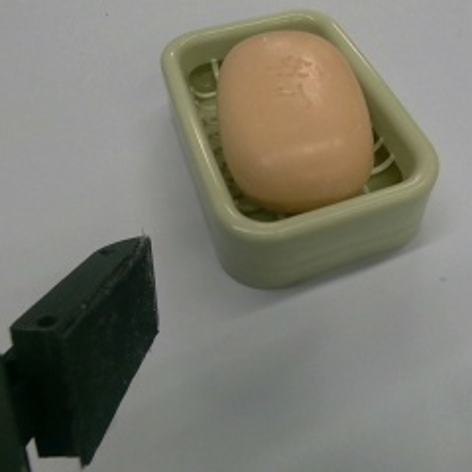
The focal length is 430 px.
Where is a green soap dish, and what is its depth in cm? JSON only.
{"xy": [278, 250], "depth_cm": 14.4}
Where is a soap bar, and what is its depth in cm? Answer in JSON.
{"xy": [295, 130], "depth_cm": 14.8}
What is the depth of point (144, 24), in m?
0.259
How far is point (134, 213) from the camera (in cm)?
18.4
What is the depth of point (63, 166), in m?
0.199
